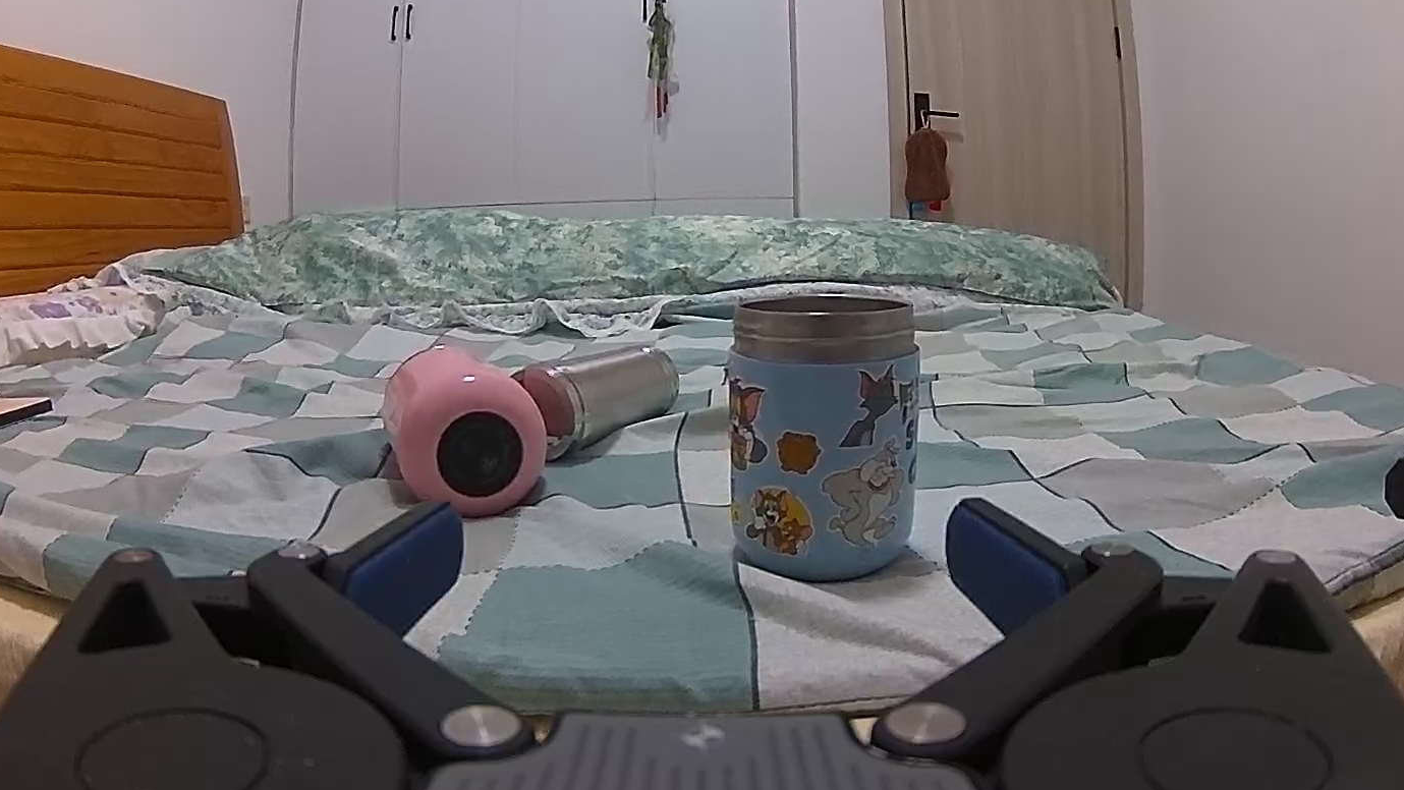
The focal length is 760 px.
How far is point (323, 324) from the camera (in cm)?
94.9
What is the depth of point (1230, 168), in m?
1.86
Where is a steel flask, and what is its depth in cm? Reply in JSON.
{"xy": [605, 400], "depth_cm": 51.9}
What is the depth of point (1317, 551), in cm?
22.7
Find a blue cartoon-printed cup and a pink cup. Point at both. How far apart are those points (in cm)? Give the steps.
Blue cartoon-printed cup: pixel (824, 439), depth ~ 29.0 cm
Pink cup: pixel (464, 434), depth ~ 37.1 cm
Difference in the image plane ~ 16.9 cm
Depth difference = 37.1 - 29.0 = 8.1 cm
Straight-line distance = sqrt(difference in the image plane**2 + depth difference**2) = sqrt(16.9**2 + 8.1**2) = 18.7 cm
